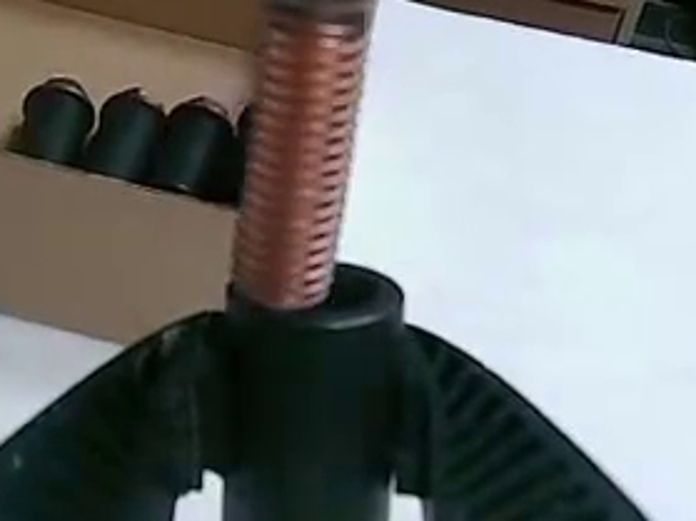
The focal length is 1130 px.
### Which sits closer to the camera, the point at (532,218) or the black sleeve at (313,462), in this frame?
the black sleeve at (313,462)

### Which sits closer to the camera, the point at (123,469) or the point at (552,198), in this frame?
the point at (123,469)

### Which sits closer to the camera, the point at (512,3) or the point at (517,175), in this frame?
the point at (517,175)

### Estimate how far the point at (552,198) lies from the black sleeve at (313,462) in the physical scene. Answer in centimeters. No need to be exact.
23 centimeters

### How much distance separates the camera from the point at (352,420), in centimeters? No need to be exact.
12 centimeters

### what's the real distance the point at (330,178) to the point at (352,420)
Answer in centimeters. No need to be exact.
3 centimeters

